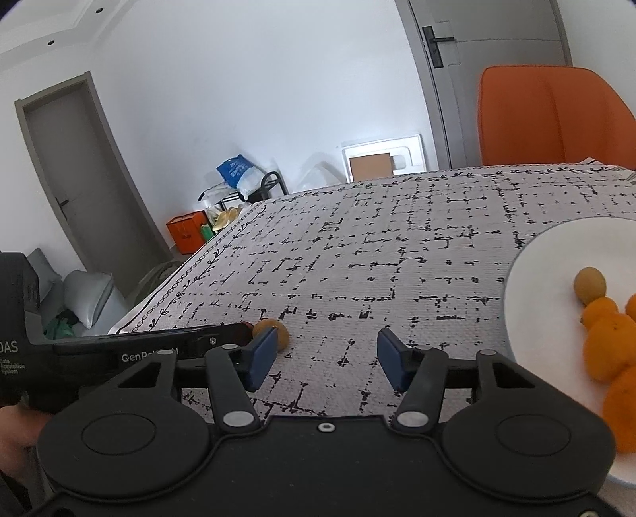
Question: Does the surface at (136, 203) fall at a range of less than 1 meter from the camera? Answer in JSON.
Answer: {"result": false}

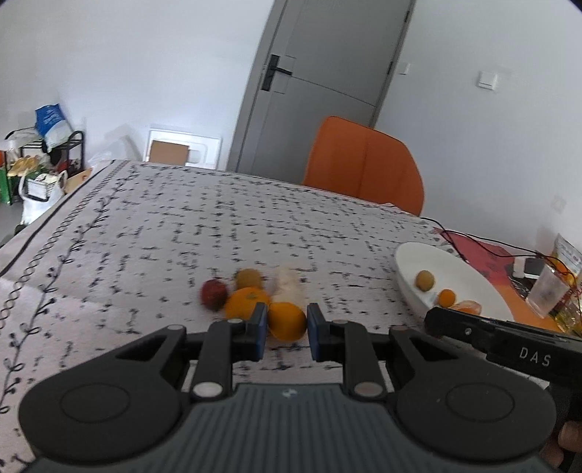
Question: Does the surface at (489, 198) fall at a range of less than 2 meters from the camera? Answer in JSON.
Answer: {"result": true}

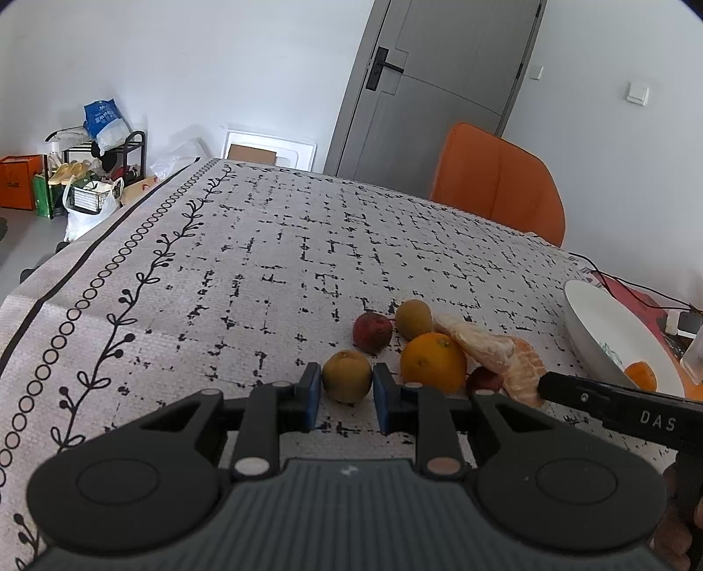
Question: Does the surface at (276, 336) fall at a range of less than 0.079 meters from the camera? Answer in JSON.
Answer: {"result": false}

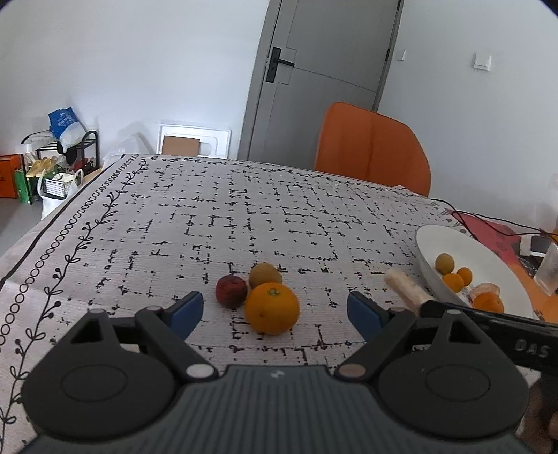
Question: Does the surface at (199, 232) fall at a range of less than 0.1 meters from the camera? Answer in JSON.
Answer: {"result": false}

